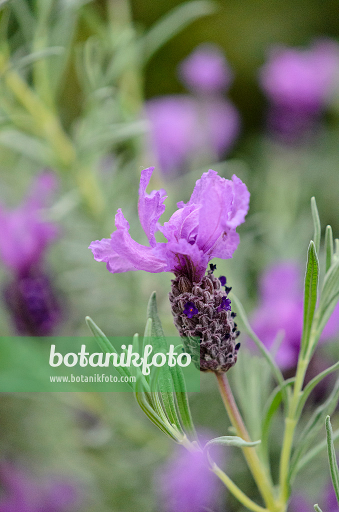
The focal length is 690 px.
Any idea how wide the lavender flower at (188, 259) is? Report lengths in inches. 1.0 inches
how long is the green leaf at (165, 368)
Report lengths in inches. 1.1 inches
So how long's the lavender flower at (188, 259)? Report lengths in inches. 1.6 inches
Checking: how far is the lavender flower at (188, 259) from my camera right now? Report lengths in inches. 5.3 inches
